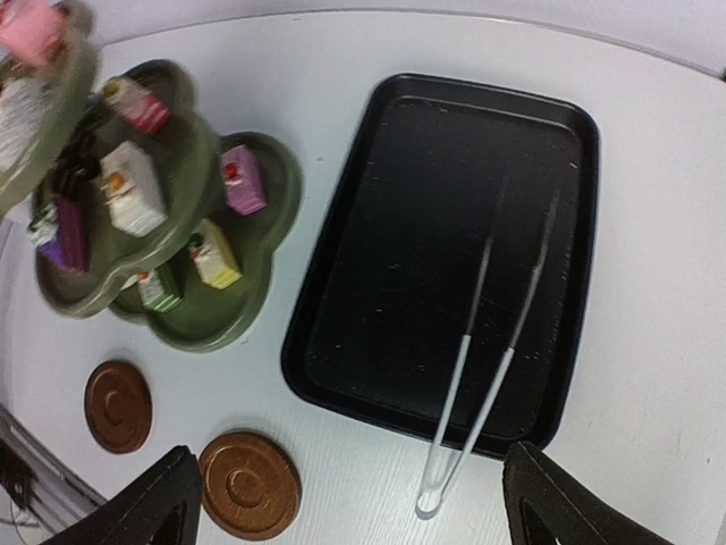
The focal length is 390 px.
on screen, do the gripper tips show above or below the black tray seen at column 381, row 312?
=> In the photo, the gripper tips are below the black tray seen at column 381, row 312.
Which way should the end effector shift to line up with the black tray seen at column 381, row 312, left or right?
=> For the black tray seen at column 381, row 312, it's right.
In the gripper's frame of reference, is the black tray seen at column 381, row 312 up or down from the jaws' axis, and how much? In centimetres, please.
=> It's 10 centimetres down in the gripper's frame.
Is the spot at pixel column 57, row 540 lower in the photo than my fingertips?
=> Yes.
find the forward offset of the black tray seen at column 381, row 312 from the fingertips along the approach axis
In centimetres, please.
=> 23 centimetres along the approach axis.
